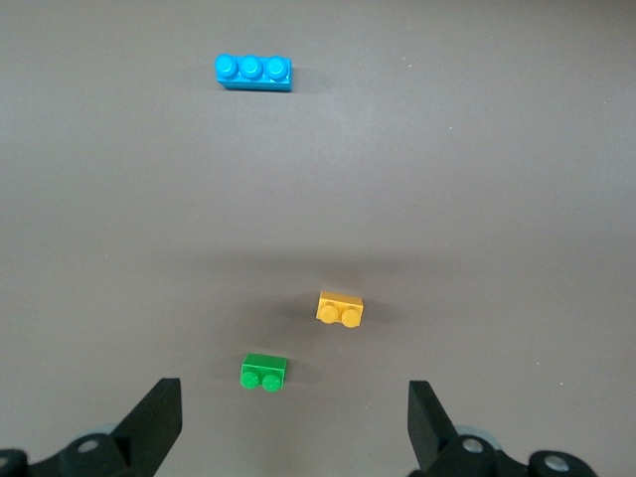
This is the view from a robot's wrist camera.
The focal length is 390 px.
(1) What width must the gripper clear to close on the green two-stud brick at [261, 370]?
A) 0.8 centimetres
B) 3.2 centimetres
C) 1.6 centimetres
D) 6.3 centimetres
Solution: D
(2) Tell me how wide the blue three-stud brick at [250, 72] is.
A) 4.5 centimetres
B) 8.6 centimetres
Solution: A
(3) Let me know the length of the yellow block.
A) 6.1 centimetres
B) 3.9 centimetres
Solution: A
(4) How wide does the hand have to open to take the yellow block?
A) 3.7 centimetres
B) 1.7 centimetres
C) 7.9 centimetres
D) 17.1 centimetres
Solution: A
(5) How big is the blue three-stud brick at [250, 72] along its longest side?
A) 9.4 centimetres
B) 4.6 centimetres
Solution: A
